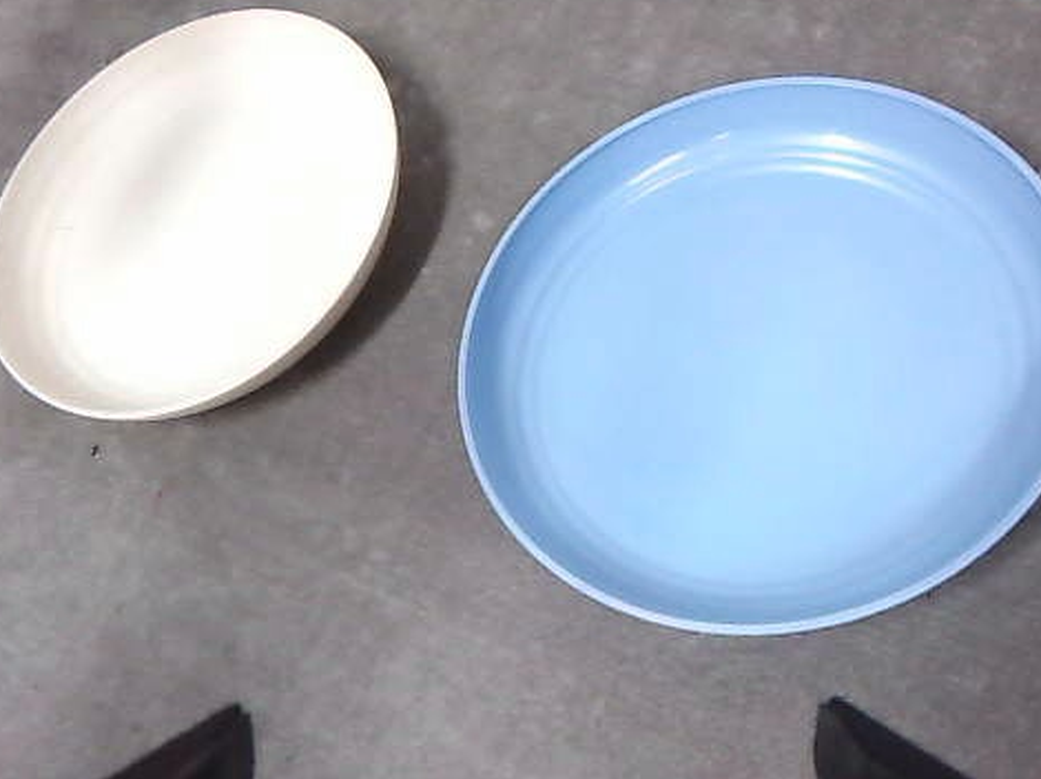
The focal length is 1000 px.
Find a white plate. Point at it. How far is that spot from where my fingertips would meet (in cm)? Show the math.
Where the fingertips would meet: pixel (541, 734), depth ≈ 12.3 cm
White plate: pixel (189, 226), depth ≈ 43.8 cm
Ahead = object depth − fingertip depth = 43.8 − 12.3 = 31.5 cm
Right of the fingertips ≈ -15.1 cm
Down from the fingertips ≈ -14.7 cm
Straight-line distance = √(ahead² + right² + down²) = √(31.5² + (-15.1)² + (-14.7)²) = 37.9 cm
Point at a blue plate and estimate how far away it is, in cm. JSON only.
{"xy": [778, 341], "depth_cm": 34.3}
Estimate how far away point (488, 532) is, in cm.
35.7
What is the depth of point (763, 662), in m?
0.31
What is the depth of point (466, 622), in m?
0.35
